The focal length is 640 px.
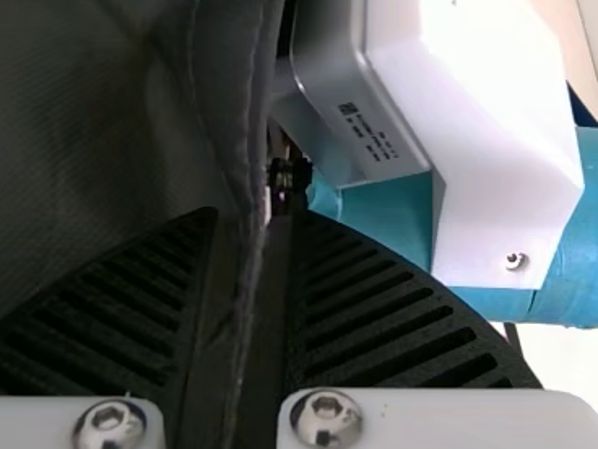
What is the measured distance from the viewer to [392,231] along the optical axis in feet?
0.520

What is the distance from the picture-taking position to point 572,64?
2.314 feet

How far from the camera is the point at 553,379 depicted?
57.8 cm

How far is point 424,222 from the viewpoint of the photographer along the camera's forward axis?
6.24 inches

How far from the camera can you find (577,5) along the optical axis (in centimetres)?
73.9
